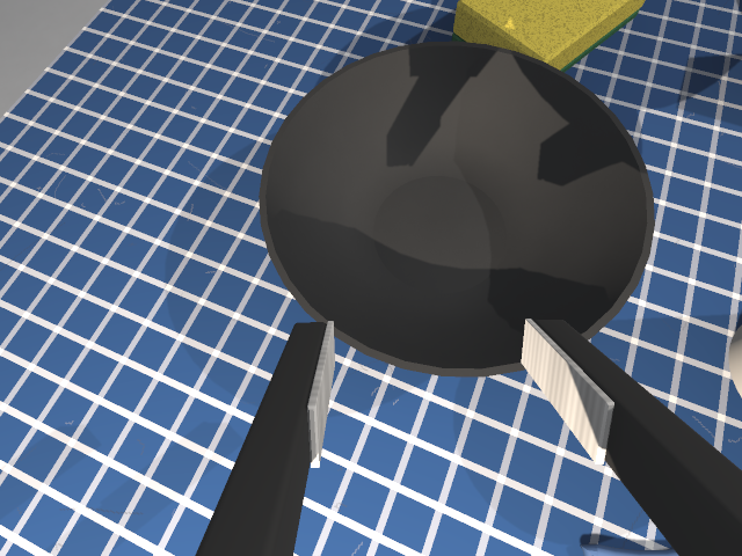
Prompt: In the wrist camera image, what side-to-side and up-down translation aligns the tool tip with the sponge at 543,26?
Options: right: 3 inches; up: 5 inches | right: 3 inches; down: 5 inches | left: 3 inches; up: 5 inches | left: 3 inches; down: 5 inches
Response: right: 3 inches; up: 5 inches

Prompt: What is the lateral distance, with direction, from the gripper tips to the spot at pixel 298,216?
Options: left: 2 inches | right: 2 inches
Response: left: 2 inches

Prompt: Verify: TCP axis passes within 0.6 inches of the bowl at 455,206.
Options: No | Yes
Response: No

